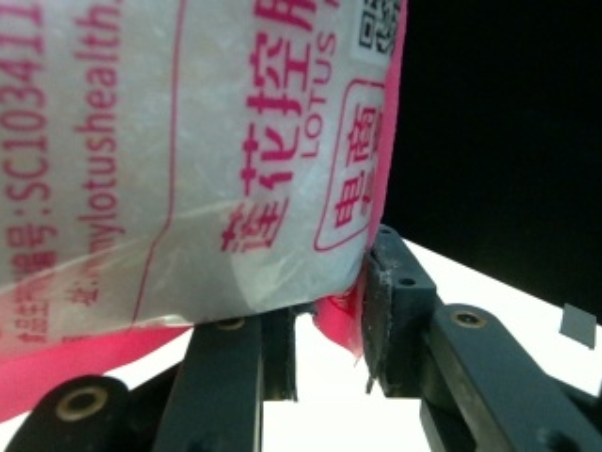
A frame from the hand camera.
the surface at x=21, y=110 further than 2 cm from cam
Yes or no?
yes

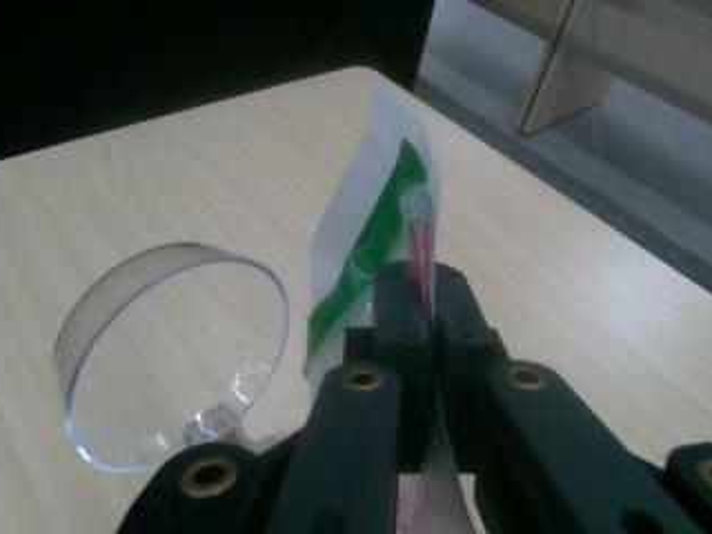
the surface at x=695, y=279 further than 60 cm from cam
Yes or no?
yes

